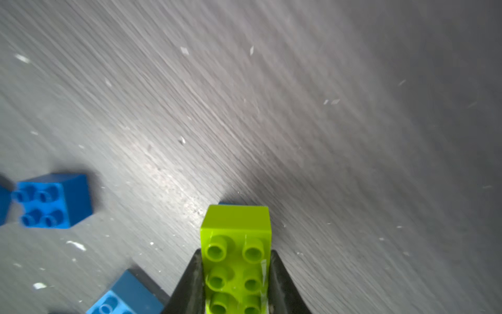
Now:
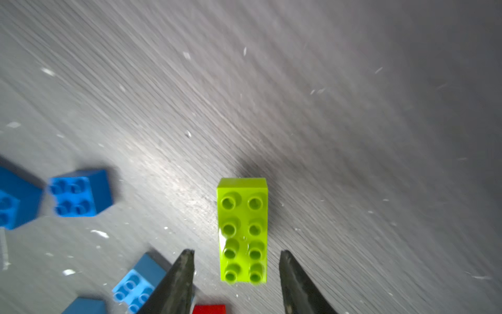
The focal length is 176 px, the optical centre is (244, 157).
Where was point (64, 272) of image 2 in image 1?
[34, 285]
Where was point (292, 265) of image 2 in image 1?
on the gripper
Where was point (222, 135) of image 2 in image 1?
[220, 143]
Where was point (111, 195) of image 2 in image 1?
[91, 203]
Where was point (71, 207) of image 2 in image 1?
[41, 217]
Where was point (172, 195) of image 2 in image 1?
[161, 207]
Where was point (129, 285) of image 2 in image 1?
[104, 309]
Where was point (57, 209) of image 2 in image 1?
[24, 219]
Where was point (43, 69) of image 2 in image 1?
[17, 56]
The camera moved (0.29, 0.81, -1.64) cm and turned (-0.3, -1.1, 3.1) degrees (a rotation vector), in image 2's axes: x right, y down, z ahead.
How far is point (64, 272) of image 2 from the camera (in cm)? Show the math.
In image 1: (34, 285)
Lens distortion: small, but non-square pixels can throw off triangulation
Estimated depth ≈ 17.7 cm
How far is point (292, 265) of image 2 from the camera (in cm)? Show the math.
In image 1: it moves with the camera, so can't triangulate
Estimated depth ≈ 8.1 cm
